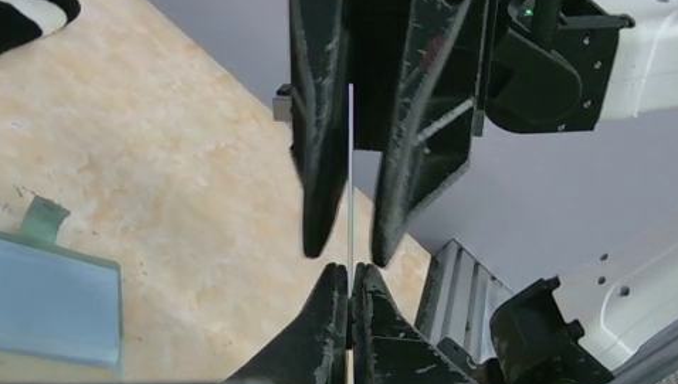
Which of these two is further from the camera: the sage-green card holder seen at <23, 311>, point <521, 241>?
Point <521, 241>.
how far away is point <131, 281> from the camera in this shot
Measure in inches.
16.1 inches.
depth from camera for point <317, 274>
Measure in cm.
55.7 centimeters.
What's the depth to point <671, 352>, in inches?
29.9 inches.
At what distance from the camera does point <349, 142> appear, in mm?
180 millimeters.
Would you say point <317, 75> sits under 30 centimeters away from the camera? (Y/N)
Y.
